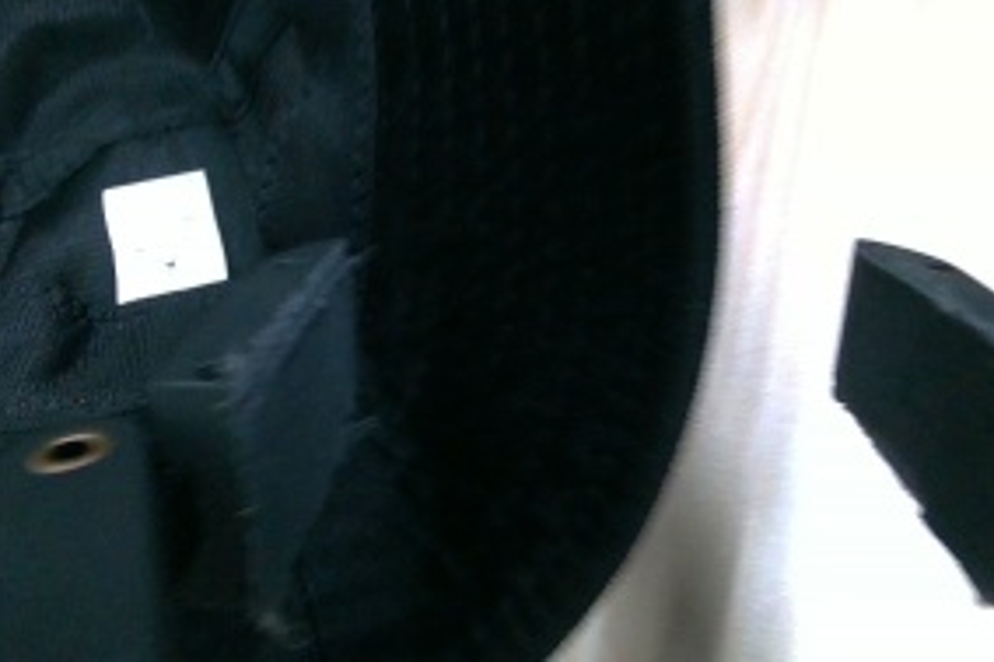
Width-wise, the white label comes in at 2.3 centimetres.
